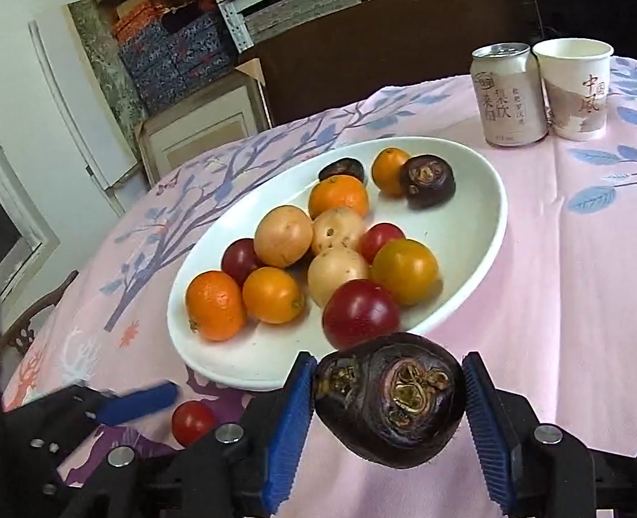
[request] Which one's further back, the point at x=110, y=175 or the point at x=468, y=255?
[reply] The point at x=110, y=175.
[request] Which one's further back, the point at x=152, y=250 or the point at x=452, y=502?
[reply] The point at x=152, y=250.
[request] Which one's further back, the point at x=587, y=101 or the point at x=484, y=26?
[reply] The point at x=484, y=26.
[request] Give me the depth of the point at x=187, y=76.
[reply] 134.8 cm.
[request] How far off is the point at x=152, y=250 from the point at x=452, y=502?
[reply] 45.3 cm.
